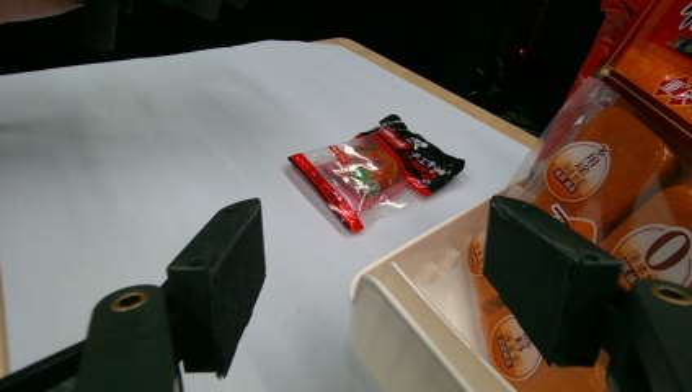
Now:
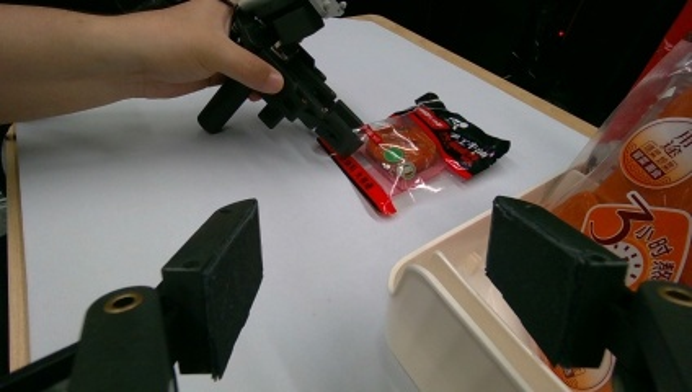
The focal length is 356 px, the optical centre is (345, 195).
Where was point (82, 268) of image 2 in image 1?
[60, 292]
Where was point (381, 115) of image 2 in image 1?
[347, 136]
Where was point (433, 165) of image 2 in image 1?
[396, 183]
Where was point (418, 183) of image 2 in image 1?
[383, 200]
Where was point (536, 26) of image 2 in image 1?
[498, 45]
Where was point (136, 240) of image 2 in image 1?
[113, 263]
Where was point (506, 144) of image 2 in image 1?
[461, 163]
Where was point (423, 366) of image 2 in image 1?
[382, 366]
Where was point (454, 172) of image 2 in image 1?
[415, 189]
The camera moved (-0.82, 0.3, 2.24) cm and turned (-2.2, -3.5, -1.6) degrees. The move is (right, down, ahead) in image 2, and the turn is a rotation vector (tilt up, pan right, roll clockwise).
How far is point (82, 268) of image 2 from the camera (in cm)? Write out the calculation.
Match in image 1: (60, 292)
Lens distortion: small
With the camera's turn undone = (60, 292) rotated by (2.2, 3.5, 1.6) degrees = (94, 266)
Shift in x = 94 - 82 = 12 px
Pixels from centre = 94 - 345 = -251 px
Depth = (focal length * move right - pixels from centre * move ahead) / shift = (356 * (-0.82) - (-251) * 2.24) / 12 = (-291.92 - (-562.24)) / 12 = 270.32 / 12 = 22.5 cm
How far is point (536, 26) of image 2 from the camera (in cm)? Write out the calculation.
Match in image 1: (498, 45)
Lens distortion: small
With the camera's turn undone = (498, 45) rotated by (2.2, 3.5, 1.6) degrees = (532, 29)
Shift in x = 532 - 536 = -4 px, too small to triangulate
Estimated depth ≈ 160.6 cm
